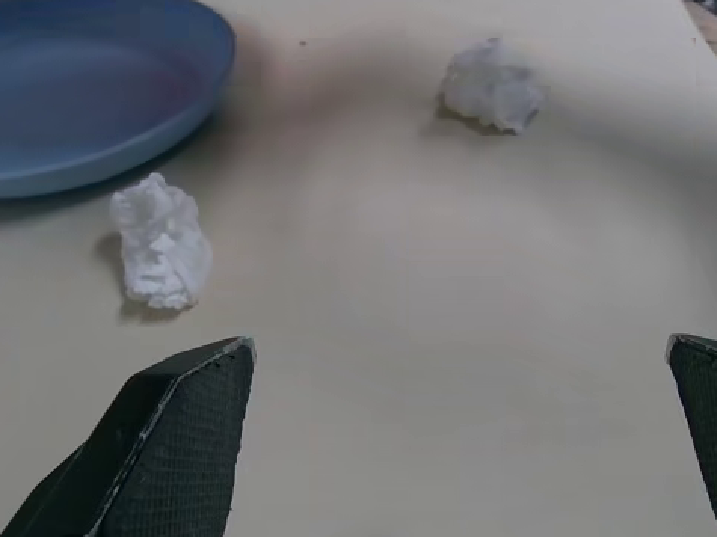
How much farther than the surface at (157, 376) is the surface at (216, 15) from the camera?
27.7 centimetres

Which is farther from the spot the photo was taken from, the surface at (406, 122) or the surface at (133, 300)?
the surface at (406, 122)

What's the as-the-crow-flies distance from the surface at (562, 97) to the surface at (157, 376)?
30.5 centimetres

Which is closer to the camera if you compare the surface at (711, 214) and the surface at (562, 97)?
the surface at (711, 214)

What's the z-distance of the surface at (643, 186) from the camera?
26.8 centimetres

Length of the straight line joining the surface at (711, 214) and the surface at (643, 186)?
3.2 centimetres

